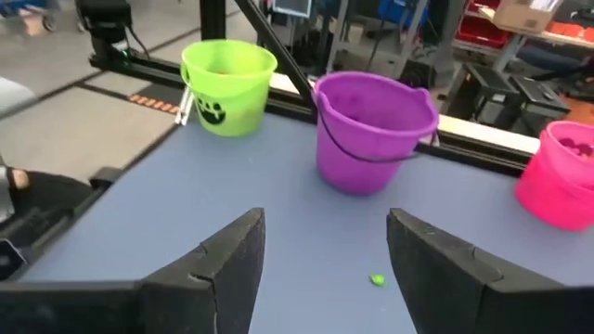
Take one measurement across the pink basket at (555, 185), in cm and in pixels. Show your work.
Real size ≈ 16.2 cm
Opposite edges: (554, 122), (554, 225)
Size in pixels = 225 - 122 = 103 px
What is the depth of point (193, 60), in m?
0.479
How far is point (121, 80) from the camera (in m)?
2.282
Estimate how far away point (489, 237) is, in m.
0.416
